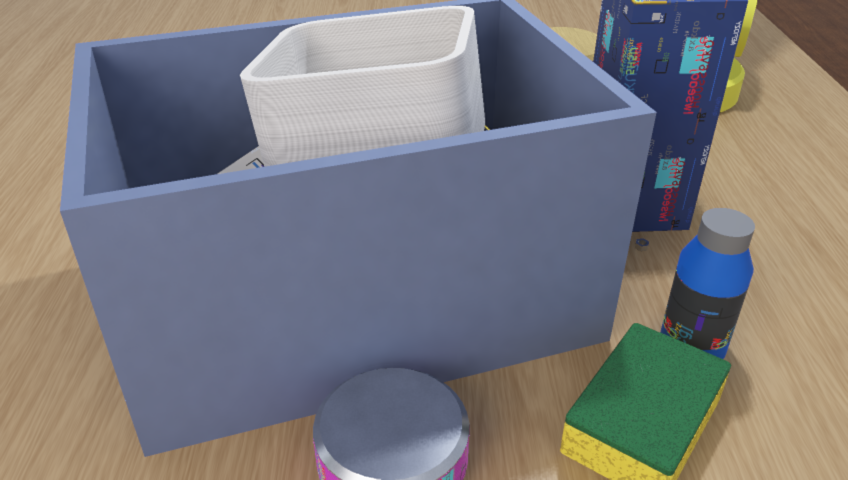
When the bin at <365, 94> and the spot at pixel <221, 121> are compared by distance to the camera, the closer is the bin at <365, 94>.
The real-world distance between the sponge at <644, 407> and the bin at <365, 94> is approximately 23.0 cm.
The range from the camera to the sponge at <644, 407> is 42.0 cm.
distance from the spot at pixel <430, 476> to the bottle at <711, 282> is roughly 20.4 cm
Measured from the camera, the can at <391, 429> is 40.4 cm away.
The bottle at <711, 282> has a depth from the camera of 45.0 cm.
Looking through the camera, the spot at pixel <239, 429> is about 44.4 cm away.
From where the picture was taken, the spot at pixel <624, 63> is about 52.0 cm away.
